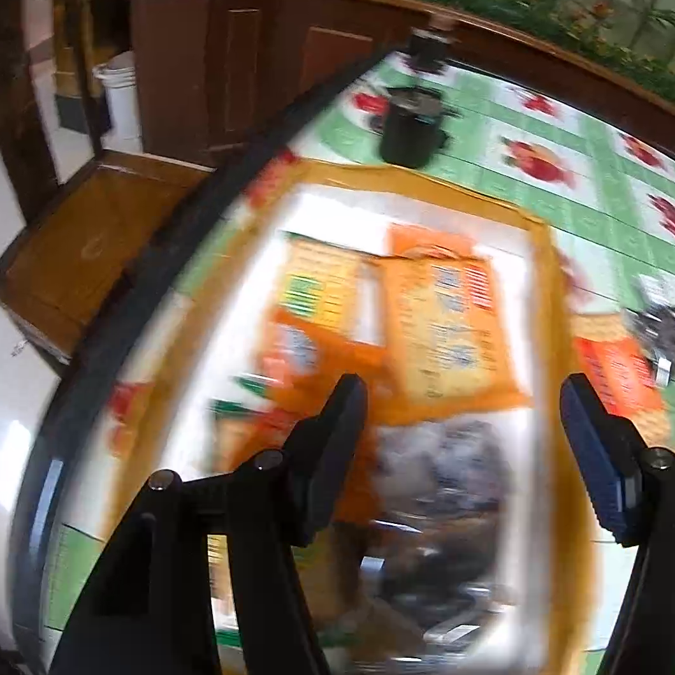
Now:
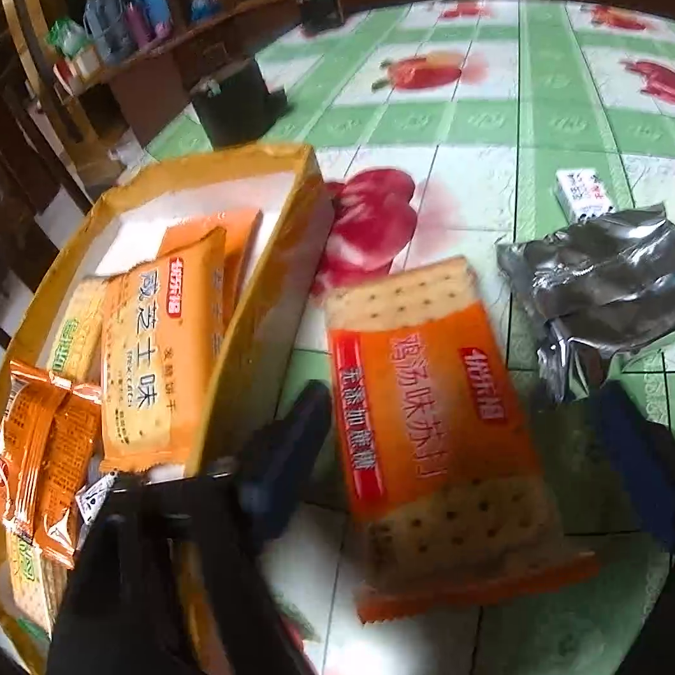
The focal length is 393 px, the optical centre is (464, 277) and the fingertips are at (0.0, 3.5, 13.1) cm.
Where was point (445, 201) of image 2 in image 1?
[583, 274]
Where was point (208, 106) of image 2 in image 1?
[400, 126]
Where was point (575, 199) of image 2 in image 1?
[652, 294]
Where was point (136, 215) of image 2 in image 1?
[329, 192]
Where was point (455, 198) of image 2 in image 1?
[587, 274]
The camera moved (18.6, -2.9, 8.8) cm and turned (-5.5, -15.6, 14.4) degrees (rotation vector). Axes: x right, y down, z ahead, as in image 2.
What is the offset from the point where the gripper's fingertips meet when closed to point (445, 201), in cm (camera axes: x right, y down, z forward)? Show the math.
Same point in image 1: (583, 274)
Lens distortion: small
Corrected for the turn = (583, 274) rotated by (5.5, 15.6, -14.4) degrees = (704, 185)
Parallax in x = 704 - 445 = 259 px
Pixels from centre = 704 - 464 = 240 px
Depth = (focal length * move right - pixels from centre * move ahead) / parallax = (393 * 18.6 - 240 * 8.8) / 259 = (7309.8 - 2112) / 259 = 5197.8 / 259 = 20.1 cm
Right of the camera = (x - centre x) * depth / focal length = (445 - 464) * 20.1 / 393 = -1.0 cm
Down from the camera = (y - centre y) * depth / focal length = (201 - 277) * 20.1 / 393 = -3.9 cm
From the fingertips = (right, down, depth) - fingertips = (-1.0, -3.9, 20.1) - (0.0, 3.5, 13.1) = (-1.0, -7.4, 7.0) cm
Between the fingers? no
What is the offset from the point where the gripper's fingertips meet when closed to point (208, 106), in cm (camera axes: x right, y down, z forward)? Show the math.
Same point in image 1: (400, 126)
Lens distortion: too large to triangulate
Depth ≈ 21.5 cm
Right of the camera ≈ -18.2 cm
Down from the camera ≈ -12.1 cm
From the fingertips = (right, down, depth) - fingertips = (-18.2, -12.1, 21.5) - (0.0, 3.5, 13.1) = (-18.2, -15.6, 8.4) cm
Between the fingers? no
